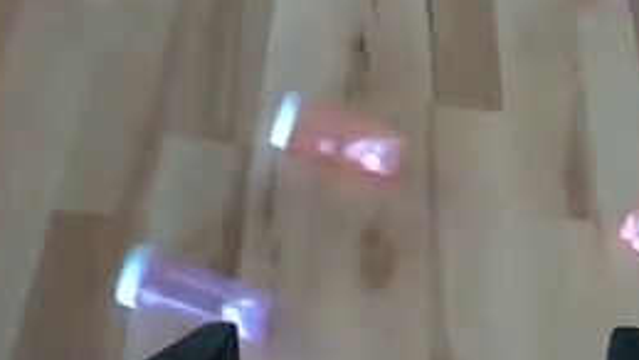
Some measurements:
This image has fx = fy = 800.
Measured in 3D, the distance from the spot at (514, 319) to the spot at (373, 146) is 4 in.
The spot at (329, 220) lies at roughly 15 in from the camera.
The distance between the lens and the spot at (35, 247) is 14 in.
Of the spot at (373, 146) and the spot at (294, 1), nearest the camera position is the spot at (373, 146).
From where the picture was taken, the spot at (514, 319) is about 15 in away.
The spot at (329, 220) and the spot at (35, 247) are 5 in apart.
